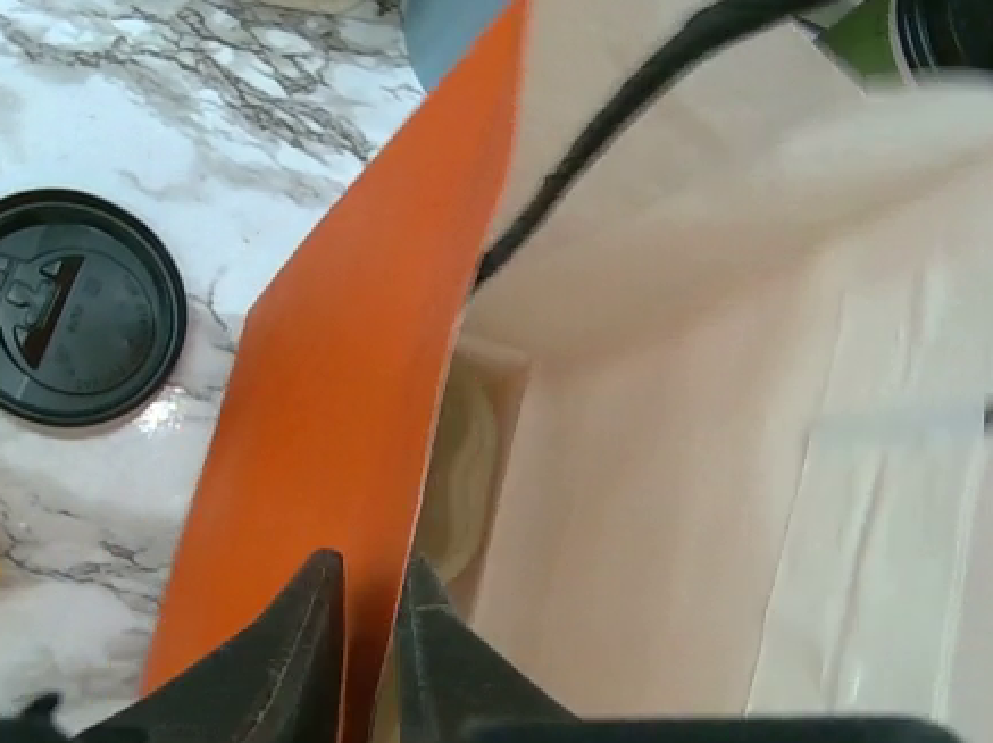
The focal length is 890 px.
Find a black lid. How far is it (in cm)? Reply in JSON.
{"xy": [62, 291], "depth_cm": 35.5}
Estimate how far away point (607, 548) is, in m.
0.334
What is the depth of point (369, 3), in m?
0.412
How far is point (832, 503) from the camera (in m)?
0.263
